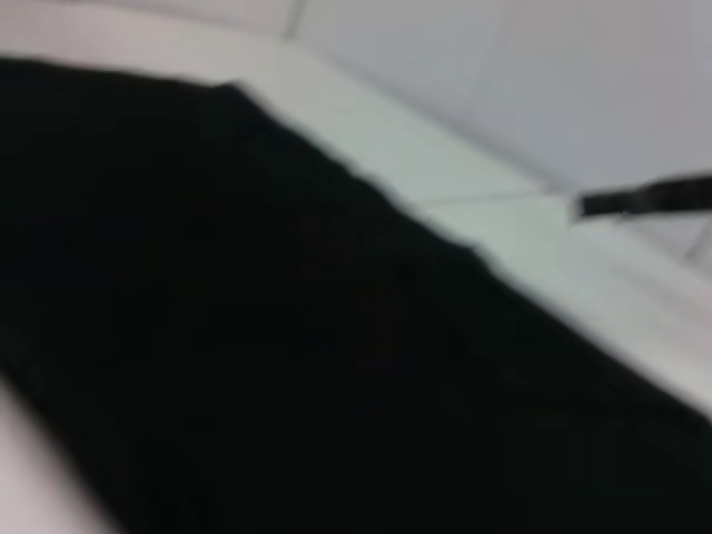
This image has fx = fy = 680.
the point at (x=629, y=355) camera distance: 54cm.
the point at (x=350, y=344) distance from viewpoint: 42cm.
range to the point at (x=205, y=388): 34cm.
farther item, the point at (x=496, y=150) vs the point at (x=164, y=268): The point at (x=496, y=150).
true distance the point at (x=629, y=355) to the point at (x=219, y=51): 66cm.
